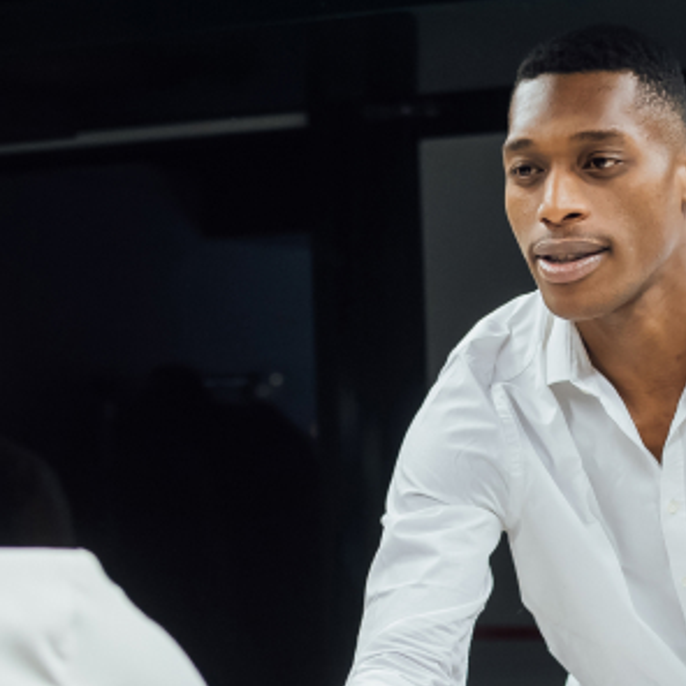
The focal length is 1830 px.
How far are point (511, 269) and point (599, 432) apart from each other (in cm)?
206

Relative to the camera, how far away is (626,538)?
2.48m

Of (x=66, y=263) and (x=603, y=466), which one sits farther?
(x=66, y=263)

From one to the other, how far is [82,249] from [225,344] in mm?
487

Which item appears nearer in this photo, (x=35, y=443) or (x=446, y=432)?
(x=446, y=432)

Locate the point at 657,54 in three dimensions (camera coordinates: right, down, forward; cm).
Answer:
(42, -38, 251)

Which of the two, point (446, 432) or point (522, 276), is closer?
point (446, 432)

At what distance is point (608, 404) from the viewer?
2.47m

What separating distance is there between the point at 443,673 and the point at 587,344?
1.61 feet

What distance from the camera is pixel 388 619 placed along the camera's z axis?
7.90 ft

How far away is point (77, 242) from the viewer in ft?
15.8

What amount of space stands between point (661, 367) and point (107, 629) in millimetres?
1633

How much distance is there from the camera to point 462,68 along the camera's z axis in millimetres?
4348

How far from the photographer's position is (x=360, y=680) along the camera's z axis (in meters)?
2.33

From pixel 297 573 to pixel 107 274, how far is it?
931 mm

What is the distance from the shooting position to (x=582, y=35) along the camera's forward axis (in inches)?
97.4

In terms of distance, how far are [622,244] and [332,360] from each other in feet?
7.06

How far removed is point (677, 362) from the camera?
8.14 feet

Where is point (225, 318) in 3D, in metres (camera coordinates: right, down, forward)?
(-0.30, -0.06, 4.64)

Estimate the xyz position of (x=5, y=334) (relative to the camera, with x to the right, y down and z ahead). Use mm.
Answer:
(-888, -21, 4815)

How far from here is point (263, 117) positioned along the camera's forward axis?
4656mm
